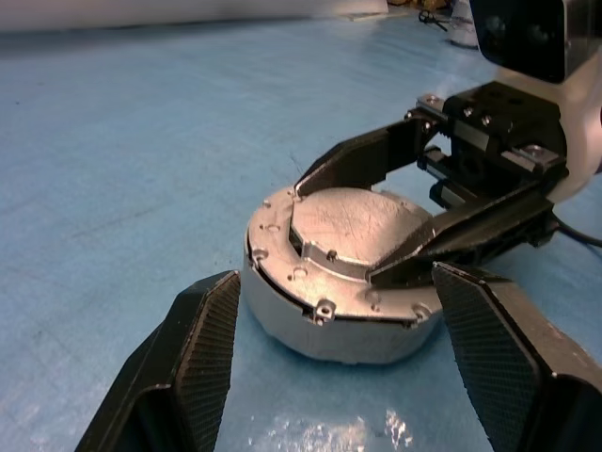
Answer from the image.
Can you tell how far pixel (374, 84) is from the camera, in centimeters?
~47.3 centimeters
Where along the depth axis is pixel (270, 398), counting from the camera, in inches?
~5.5 inches
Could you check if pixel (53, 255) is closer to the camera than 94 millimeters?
No
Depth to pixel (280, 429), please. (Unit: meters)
~0.130 meters
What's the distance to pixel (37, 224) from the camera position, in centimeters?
~19.6 centimeters
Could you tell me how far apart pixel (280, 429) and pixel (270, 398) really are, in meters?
~0.012 meters
